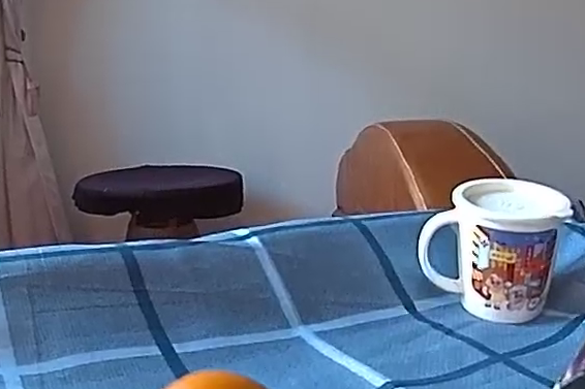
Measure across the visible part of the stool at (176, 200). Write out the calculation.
True size ~ 58.2 cm
Opposite edges: (75, 205), (243, 198)
Size in pixels = sqrt((243 - 75)**2 + (205 - 198)**2) = 168 px
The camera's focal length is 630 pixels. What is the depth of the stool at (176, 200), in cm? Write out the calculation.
Distance = focal length * true size / size in pixels = 630 * 58.2 / 168 = 218.2 cm
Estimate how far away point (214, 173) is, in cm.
229.6
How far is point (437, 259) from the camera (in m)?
0.520
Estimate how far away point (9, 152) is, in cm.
237.4
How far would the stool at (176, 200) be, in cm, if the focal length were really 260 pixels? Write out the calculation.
Distance = focal length * true size / size in pixels = 260 * 58.2 / 168 = 90.1 cm
